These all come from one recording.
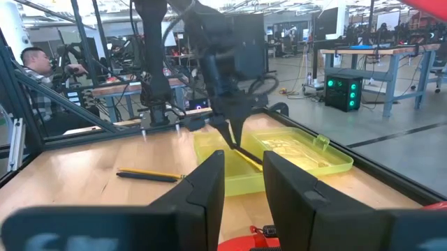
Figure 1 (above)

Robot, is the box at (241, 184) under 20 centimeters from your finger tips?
no

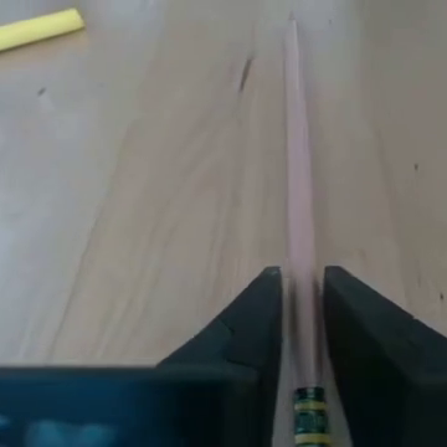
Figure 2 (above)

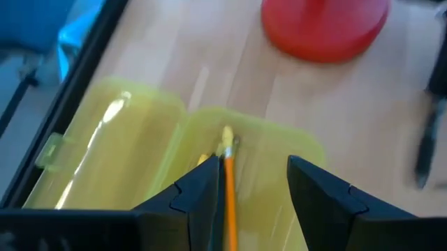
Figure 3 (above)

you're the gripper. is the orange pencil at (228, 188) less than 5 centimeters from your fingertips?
no

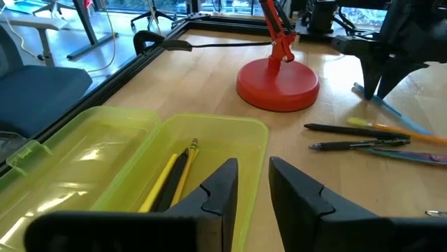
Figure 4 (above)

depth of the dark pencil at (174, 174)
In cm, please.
about 27.0 centimeters

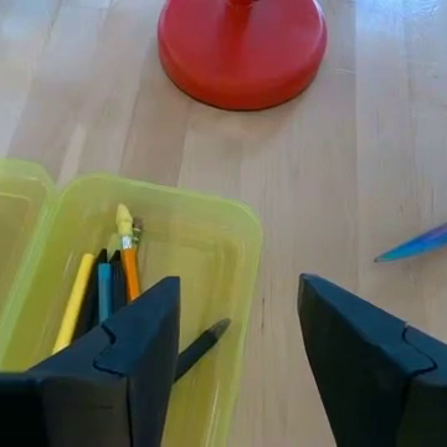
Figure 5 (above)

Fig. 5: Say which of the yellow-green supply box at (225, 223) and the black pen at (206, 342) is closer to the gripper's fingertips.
the black pen

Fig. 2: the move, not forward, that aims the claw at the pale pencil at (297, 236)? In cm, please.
0.3 centimeters to the left and 1.5 centimeters up

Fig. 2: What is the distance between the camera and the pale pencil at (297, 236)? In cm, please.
about 10.5 centimeters

